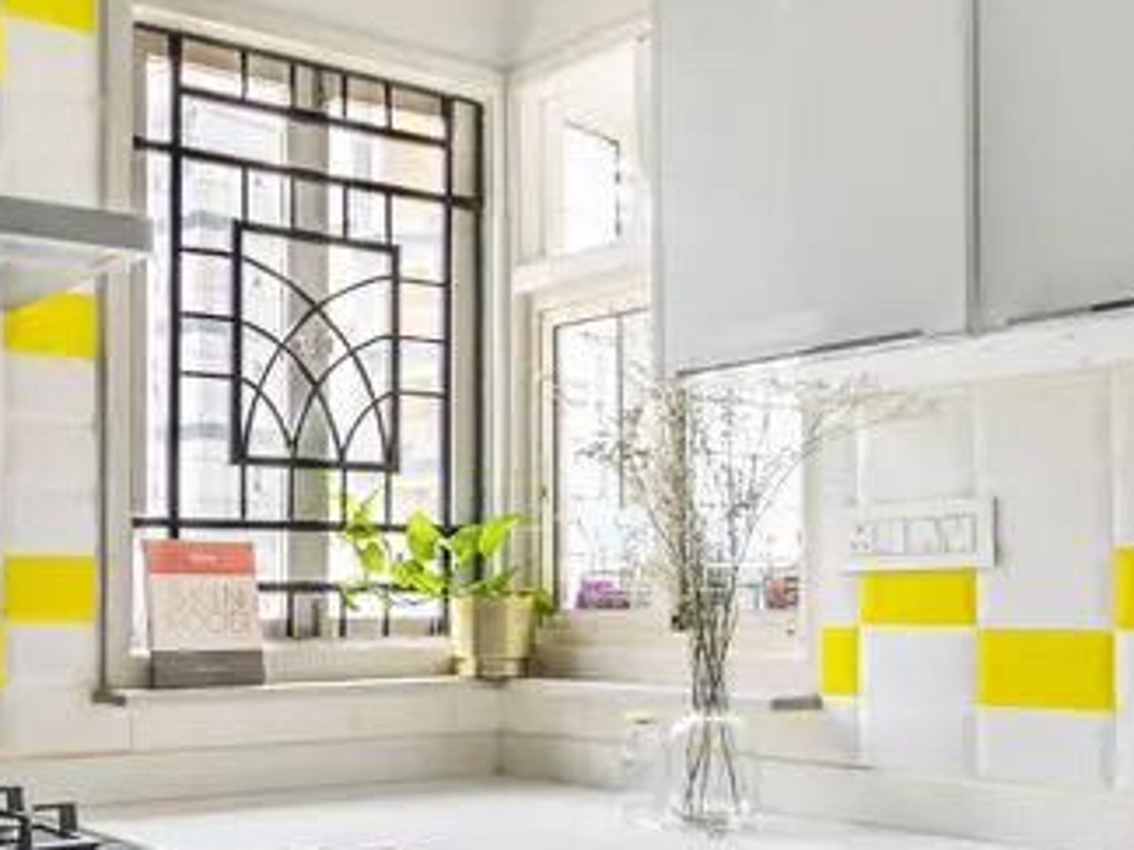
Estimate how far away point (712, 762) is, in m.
2.41
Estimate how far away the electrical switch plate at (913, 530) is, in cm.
238.5
